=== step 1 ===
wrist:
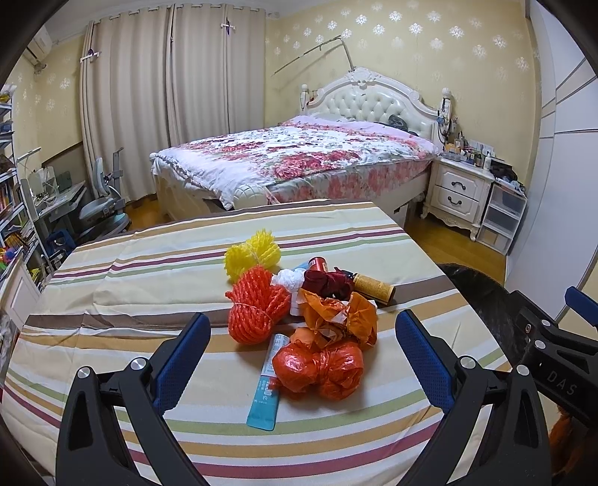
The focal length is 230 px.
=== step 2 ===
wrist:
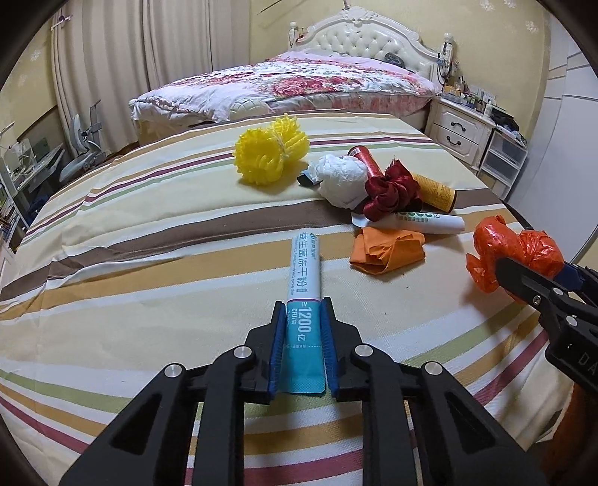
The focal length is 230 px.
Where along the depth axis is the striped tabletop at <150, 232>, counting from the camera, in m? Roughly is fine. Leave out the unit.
0.17
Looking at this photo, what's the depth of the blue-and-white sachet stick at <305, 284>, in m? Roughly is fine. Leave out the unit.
0.12
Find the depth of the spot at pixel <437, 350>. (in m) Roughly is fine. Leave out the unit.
0.11
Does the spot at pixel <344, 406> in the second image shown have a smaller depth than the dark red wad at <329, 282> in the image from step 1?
yes
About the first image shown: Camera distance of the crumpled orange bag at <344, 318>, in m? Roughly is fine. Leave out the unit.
0.18
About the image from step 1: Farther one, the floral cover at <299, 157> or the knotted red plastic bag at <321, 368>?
floral cover
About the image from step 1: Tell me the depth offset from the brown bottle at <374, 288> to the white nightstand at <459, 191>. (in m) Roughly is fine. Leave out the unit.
1.18
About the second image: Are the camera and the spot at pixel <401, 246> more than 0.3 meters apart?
no
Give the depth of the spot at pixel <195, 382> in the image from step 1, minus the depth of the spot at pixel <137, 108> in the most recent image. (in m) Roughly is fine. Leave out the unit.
-0.94
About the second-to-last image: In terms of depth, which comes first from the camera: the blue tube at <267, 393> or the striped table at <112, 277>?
blue tube
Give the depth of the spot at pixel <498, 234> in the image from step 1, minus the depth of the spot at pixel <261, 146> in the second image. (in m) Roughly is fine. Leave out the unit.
1.15
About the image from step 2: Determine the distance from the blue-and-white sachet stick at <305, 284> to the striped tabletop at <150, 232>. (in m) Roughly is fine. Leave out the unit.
0.15
